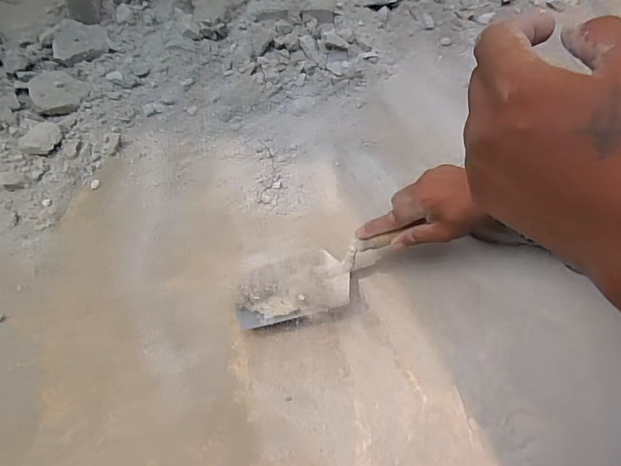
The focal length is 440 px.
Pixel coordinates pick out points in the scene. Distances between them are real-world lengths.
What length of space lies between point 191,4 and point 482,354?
761mm

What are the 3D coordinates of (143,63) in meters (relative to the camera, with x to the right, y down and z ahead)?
(-0.287, -0.292, 0.752)

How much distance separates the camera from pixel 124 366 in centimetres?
49.5

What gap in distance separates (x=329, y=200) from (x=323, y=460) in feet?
1.087

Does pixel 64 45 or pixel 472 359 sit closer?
pixel 472 359

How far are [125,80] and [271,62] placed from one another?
24.6 centimetres

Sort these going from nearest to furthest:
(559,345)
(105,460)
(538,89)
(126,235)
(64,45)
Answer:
(538,89) → (105,460) → (559,345) → (126,235) → (64,45)

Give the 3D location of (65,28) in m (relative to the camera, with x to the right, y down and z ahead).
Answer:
(-0.426, -0.357, 0.759)

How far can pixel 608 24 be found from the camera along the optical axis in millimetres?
192

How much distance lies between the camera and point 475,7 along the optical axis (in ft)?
2.952

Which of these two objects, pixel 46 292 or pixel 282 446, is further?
pixel 46 292

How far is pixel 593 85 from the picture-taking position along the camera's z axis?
174 mm

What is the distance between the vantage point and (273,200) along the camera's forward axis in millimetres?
617

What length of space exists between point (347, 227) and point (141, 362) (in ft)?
1.004

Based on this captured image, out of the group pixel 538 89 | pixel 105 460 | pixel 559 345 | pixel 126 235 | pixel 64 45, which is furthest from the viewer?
pixel 64 45

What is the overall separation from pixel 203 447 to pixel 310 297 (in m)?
0.192

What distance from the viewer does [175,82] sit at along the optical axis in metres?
0.740

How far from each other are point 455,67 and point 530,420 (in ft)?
1.992

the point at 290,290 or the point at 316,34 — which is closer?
the point at 290,290

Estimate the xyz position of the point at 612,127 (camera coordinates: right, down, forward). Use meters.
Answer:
(0.119, -0.042, 0.172)

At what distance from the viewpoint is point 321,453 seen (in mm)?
453

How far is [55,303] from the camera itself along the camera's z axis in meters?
0.532

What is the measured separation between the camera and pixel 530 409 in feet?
1.585
